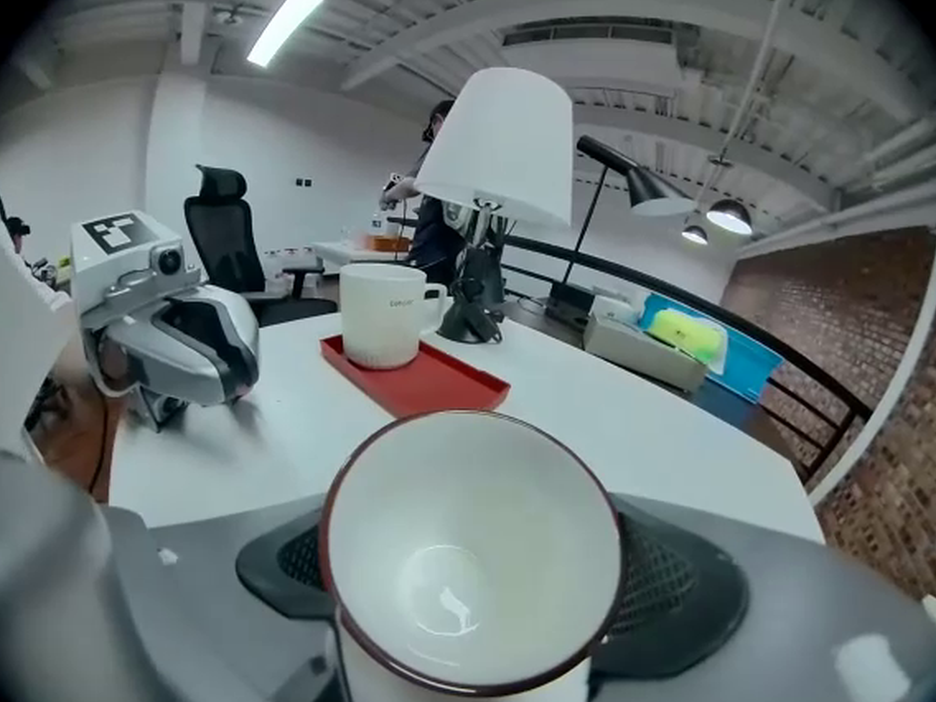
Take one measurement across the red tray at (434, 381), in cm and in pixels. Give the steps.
Physical size ≈ 17.2 cm
Opposite edges: (342, 373), (507, 389)
Size in the image = √((507 − 342)² + (389 − 373)²) = 166 px
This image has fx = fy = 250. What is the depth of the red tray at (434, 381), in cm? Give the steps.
Distance = focal length × physical size ÷ size in the image = 250 × 17.2 ÷ 166 = 25.9 cm
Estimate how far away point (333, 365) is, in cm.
24.9
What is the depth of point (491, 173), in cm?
21.0
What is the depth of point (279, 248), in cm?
261.6
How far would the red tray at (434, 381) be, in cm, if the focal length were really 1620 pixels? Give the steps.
Distance = focal length × physical size ÷ size in the image = 1620 × 17.2 ÷ 166 = 167.9 cm
